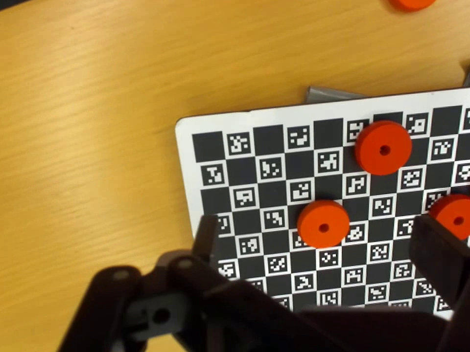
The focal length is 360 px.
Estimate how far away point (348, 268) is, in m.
0.283
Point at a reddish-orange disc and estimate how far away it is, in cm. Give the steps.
Pixel: (385, 142)
Edges: (355, 148), (411, 148)
Size in pixels = 411 − 355 = 56 px
Physical size ≈ 3.7 cm
Distance = focal length × physical size / size in pixels = 360 × 3.7 / 56 = 23.8 cm
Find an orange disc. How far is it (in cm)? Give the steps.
Pixel: (323, 218)
Edges: (297, 224), (349, 224)
Size in pixels = 349 − 297 = 52 px
Physical size ≈ 3.7 cm
Distance = focal length × physical size / size in pixels = 360 × 3.7 / 52 = 25.6 cm
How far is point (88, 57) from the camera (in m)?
0.236
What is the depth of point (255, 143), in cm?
23.9
